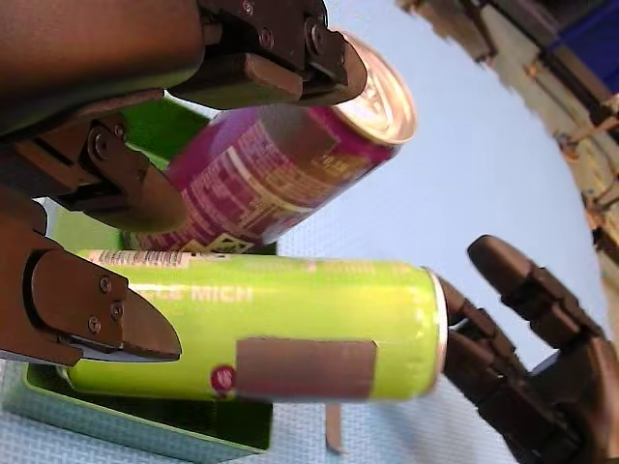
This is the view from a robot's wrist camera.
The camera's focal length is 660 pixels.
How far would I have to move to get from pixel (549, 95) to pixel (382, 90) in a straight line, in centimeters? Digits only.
240.2
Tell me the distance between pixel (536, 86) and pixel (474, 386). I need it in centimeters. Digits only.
225.7
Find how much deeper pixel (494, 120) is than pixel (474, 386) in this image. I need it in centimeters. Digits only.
33.5
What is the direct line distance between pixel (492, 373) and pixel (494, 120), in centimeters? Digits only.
41.7
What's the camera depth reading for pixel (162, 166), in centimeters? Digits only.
33.8
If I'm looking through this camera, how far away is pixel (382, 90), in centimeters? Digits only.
23.2
